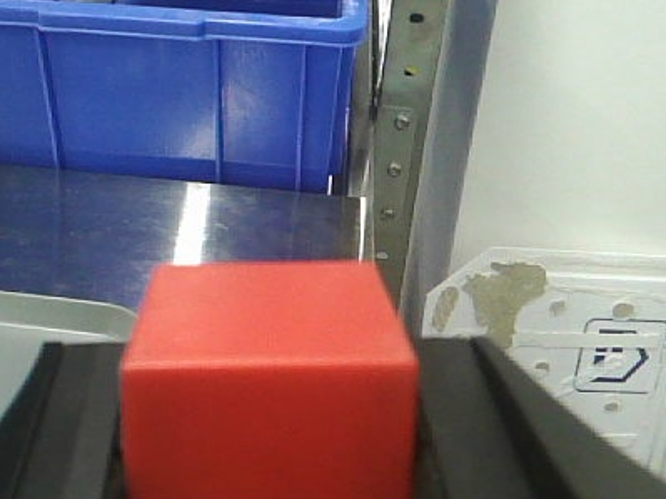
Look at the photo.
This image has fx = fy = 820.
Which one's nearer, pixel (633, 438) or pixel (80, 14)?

pixel (80, 14)

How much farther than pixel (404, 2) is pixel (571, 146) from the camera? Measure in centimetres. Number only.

14.9

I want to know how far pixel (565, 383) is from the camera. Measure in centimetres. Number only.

98.1

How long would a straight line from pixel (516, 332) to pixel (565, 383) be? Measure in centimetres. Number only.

9.0

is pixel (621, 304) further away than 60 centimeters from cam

Yes.

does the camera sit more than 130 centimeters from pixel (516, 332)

No.

